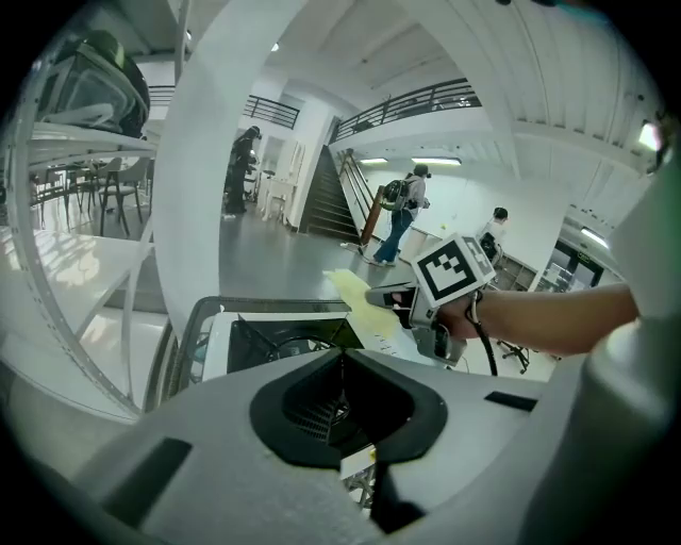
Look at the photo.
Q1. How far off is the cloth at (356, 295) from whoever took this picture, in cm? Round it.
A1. 31

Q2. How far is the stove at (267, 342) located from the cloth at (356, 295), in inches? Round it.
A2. 7

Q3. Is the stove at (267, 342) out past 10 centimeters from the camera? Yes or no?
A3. Yes.

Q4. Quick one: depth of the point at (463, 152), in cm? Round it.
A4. 238

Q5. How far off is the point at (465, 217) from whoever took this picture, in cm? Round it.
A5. 268

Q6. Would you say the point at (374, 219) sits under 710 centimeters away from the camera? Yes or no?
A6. Yes.

